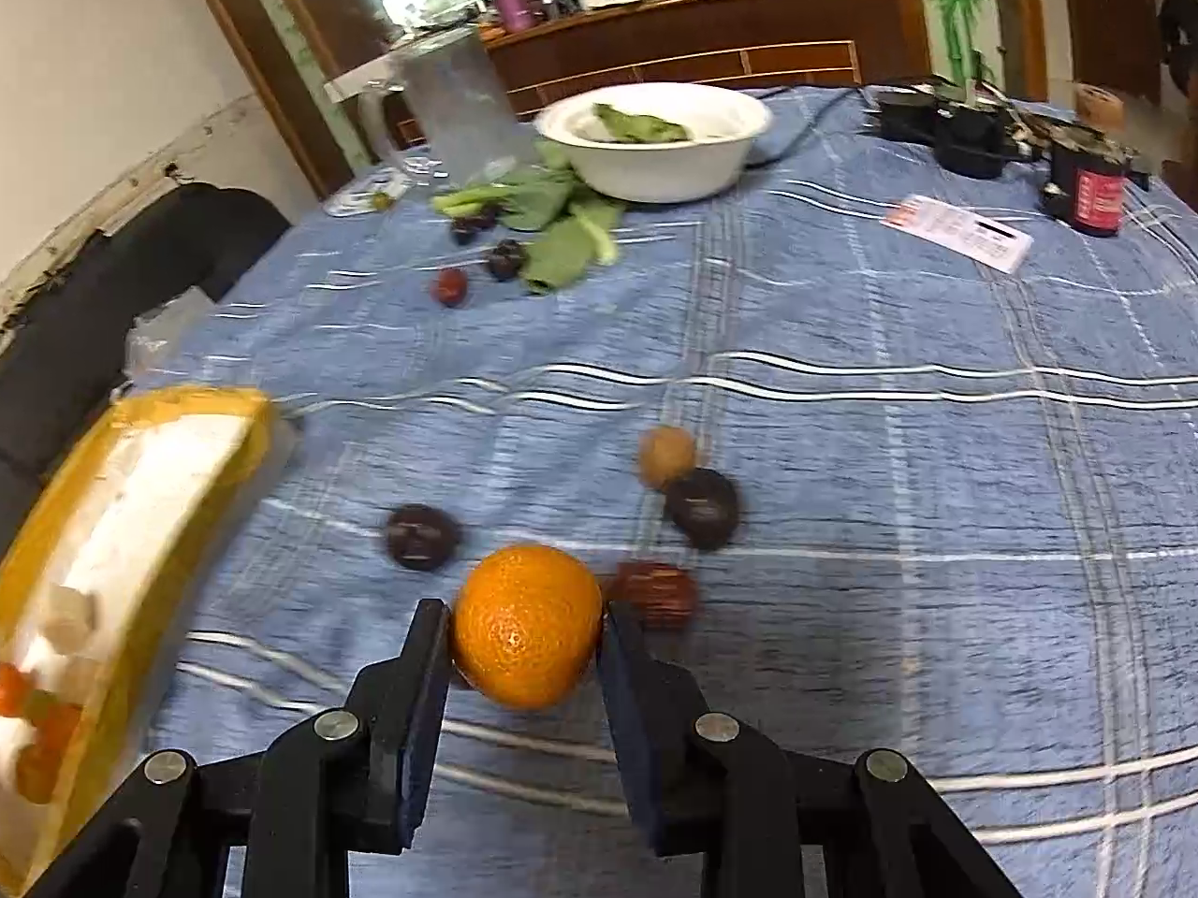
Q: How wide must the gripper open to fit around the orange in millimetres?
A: 29
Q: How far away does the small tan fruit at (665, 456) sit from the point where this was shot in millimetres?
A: 187
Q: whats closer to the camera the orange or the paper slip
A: orange
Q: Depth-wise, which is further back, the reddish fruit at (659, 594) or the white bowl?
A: white bowl
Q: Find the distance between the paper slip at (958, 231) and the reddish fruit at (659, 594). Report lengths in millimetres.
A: 273
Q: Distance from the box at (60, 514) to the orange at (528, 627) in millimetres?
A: 378
